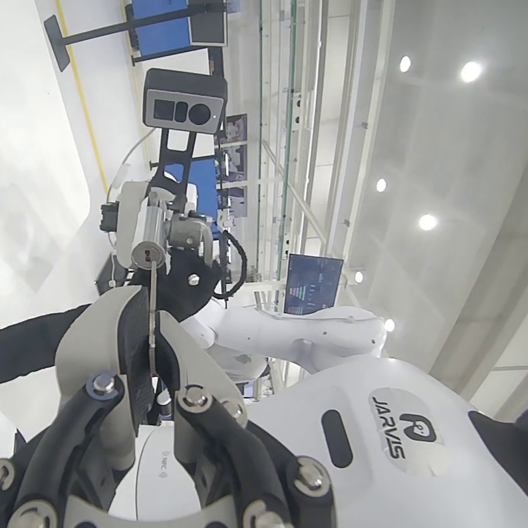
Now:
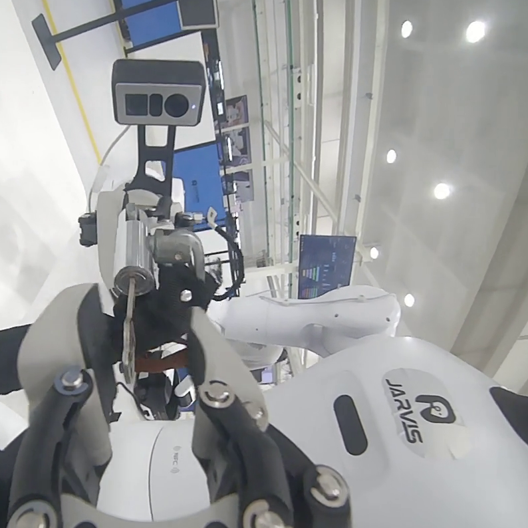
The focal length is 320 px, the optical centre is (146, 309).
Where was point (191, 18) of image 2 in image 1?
[200, 34]
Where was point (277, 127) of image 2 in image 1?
[274, 147]
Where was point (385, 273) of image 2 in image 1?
[368, 297]
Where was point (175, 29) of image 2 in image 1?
[183, 44]
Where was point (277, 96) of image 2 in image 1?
[276, 117]
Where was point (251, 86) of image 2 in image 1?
[252, 105]
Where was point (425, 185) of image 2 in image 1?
[412, 215]
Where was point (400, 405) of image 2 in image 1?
[385, 422]
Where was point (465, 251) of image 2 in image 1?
[445, 282]
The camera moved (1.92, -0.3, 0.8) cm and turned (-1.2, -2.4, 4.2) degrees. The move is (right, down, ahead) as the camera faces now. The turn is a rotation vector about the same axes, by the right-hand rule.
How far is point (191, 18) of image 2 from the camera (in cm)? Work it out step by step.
Match in image 1: (200, 34)
Lens distortion: too large to triangulate
Depth: about 182.1 cm
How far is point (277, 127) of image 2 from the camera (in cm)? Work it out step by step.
Match in image 1: (274, 147)
Lens distortion: small
Without the rotation = (274, 147) rotated by (1.2, 2.4, -4.2) degrees = (278, 126)
Disparity in x = 278 - 277 = 1 px, too small to triangulate
Depth: about 477.0 cm
